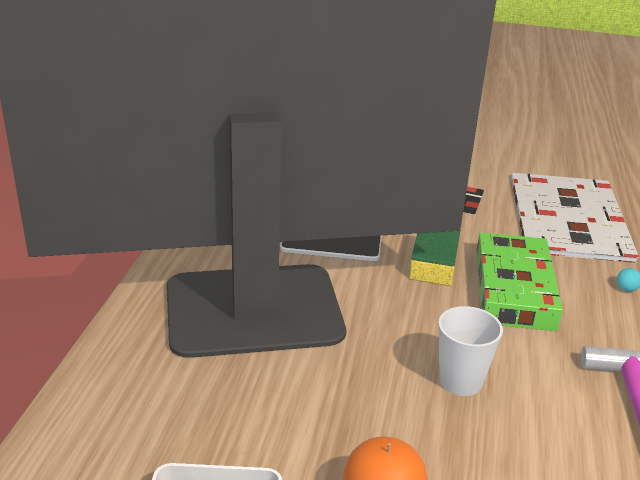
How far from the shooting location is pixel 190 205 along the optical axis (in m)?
0.967

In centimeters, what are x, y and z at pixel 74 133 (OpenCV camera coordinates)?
(-26.6, -11.6, 89.4)

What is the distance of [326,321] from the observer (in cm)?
104.3

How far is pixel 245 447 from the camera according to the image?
34.32 inches

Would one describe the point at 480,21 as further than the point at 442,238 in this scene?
No

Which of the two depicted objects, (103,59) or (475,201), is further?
(475,201)

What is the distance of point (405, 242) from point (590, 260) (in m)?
0.271

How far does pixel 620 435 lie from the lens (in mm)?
910

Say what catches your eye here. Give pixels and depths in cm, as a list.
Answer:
- cup (464, 358): 91.3 cm
- ball (628, 279): 112.3 cm

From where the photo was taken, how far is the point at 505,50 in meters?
1.969

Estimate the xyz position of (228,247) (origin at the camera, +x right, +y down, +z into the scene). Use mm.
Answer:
(-133, 11, 1195)

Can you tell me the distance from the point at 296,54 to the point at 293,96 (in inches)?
1.91

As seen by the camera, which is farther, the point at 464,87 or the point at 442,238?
the point at 442,238

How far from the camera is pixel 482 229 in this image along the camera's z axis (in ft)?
4.159

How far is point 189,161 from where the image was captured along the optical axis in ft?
3.073

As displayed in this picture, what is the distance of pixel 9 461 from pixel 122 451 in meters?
0.113

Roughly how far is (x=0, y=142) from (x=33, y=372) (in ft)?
4.621

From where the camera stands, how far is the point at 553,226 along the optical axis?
126.5cm
